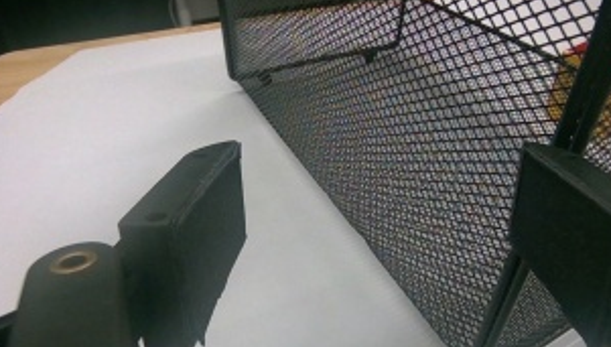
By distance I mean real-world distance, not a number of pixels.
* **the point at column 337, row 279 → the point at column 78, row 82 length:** 31.8 centimeters
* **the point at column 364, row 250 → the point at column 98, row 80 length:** 30.7 centimeters
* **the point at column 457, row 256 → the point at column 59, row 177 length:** 25.6 centimeters
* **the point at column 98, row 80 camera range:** 41.5 centimeters
